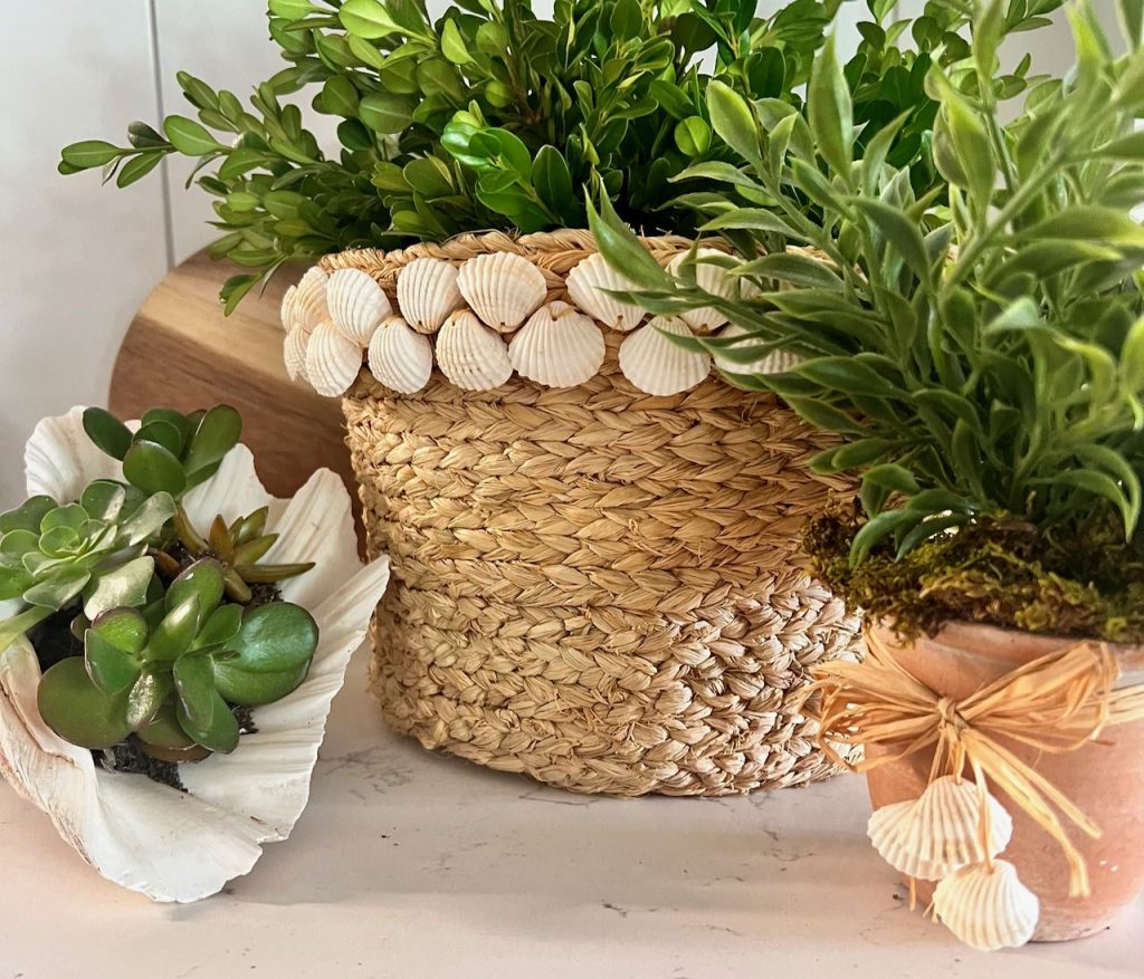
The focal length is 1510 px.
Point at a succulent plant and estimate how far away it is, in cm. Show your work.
Pixel: (179, 670)
Endpoints: (41, 713), (316, 624)
Size in pixels = √((316 − 41)² + (713 − 624)²) = 289 px
Physical size ≈ 9.1 cm
Depth = focal length × physical size / size in pixels = 1510 × 9.1 / 289 = 47.5 cm
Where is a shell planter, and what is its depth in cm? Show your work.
Pixel: (574, 515)
Endpoints: (369, 249), (758, 785)
Size in pixels = √((758 − 369)² + (785 − 249)²) = 662 px
Physical size ≈ 21.8 cm
Depth = focal length × physical size / size in pixels = 1510 × 21.8 / 662 = 49.7 cm
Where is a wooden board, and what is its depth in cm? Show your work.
Pixel: (229, 373)
Endpoints: (146, 299), (354, 485)
Size in pixels = √((354 − 146)² + (485 − 299)²) = 279 px
Physical size ≈ 12.8 cm
Depth = focal length × physical size / size in pixels = 1510 × 12.8 / 279 = 69.3 cm
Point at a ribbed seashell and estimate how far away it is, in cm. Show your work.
Pixel: (938, 831)
Endpoints: (873, 843), (1009, 817)
Size in pixels = √((1009 − 873)² + (843 − 817)²) = 138 px
Physical size ≈ 3.7 cm
Depth = focal length × physical size / size in pixels = 1510 × 3.7 / 138 = 40.5 cm
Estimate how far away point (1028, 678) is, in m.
0.40
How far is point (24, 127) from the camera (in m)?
0.67
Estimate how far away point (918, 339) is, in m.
0.41
